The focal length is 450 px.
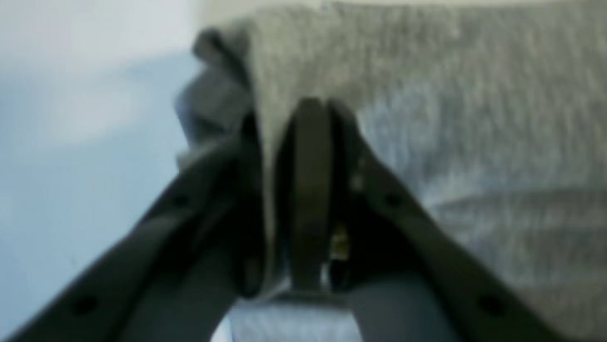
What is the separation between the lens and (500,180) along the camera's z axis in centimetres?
13.9

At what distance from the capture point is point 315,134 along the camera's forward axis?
9.6cm

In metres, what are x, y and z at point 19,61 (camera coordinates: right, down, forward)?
(-0.133, -0.051, 0.206)

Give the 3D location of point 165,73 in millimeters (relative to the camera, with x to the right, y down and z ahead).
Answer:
(-57, -40, 186)

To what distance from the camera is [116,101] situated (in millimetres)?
197

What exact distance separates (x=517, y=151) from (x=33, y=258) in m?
0.24

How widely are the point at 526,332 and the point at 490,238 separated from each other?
90 millimetres

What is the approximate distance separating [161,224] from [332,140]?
0.04 meters

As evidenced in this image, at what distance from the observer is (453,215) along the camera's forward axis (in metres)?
0.14

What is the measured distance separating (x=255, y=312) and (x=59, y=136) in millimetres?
124

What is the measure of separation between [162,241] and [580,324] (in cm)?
13.9

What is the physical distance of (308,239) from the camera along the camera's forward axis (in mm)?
92

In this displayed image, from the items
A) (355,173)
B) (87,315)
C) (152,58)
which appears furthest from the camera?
(152,58)

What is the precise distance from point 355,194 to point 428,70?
60 mm

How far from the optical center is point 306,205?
90 mm

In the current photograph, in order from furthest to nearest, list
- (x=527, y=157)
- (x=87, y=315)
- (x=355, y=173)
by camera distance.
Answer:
1. (x=527, y=157)
2. (x=355, y=173)
3. (x=87, y=315)

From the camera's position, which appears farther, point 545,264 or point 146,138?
point 146,138

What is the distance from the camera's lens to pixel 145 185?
0.677 ft

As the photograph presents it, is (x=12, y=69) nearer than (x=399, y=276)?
No

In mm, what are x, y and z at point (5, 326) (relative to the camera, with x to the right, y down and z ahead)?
(-180, 94, 271)

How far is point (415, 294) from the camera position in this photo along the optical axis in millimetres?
72

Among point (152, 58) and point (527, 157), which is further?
point (152, 58)

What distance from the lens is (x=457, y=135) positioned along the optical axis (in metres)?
0.14
